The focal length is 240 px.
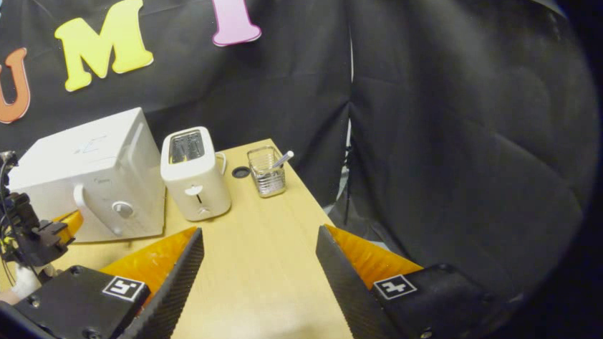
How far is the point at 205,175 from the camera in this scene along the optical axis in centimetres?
44.5

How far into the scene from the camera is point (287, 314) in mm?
334

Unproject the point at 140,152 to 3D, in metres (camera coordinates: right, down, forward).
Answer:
(-0.372, -0.036, 0.438)

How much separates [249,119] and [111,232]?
65.1 cm

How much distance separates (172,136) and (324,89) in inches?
24.74

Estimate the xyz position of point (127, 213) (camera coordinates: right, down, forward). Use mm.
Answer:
(-342, 117, 357)

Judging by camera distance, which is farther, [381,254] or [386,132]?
[386,132]

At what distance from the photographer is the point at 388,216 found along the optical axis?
108.1 cm

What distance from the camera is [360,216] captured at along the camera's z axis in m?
1.365

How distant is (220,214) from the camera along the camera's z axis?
0.524m

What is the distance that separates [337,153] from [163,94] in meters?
0.854

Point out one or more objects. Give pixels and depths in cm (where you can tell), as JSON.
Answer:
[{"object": "bench", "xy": [256, 279], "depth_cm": 39.4}, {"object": "small wire basket", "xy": [268, 172]}, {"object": "toaster", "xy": [195, 172], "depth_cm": 43.1}]

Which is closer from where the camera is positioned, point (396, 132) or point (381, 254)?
point (381, 254)

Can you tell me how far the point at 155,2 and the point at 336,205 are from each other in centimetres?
151.6

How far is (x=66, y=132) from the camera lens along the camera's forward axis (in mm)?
382

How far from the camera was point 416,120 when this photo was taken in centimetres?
71.1

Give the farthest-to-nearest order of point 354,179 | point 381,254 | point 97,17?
point 354,179, point 97,17, point 381,254

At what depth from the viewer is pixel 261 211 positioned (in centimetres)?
54.6
